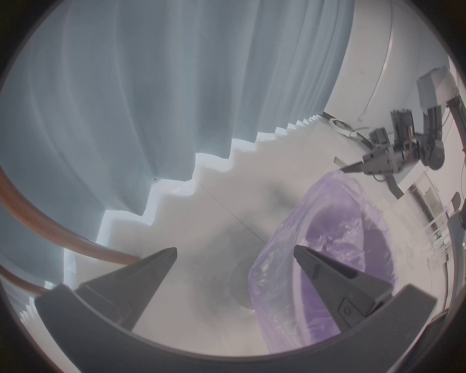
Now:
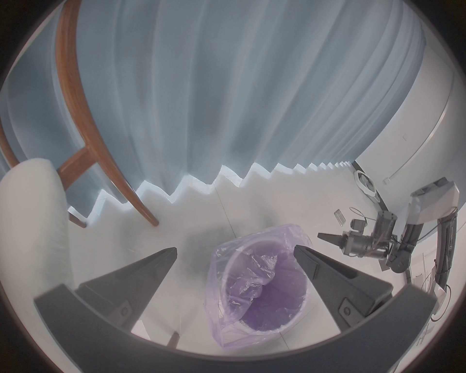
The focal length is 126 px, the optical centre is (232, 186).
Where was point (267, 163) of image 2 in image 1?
[246, 134]
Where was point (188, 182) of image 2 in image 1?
[161, 189]
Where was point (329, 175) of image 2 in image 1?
[308, 131]
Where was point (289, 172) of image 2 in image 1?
[271, 138]
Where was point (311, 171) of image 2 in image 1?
[292, 131]
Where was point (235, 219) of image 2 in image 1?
[240, 210]
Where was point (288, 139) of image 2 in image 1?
[261, 94]
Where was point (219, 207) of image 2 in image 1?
[213, 204]
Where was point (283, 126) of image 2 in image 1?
[249, 81]
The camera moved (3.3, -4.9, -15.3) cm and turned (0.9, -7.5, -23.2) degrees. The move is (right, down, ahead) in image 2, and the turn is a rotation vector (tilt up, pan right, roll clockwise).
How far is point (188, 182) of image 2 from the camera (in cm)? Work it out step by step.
In image 1: (161, 189)
Lens distortion: too large to triangulate
Depth by eye ≈ 59.8 cm
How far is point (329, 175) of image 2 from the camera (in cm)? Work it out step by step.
In image 1: (308, 131)
Lens distortion: too large to triangulate
Depth by eye ≈ 105.2 cm
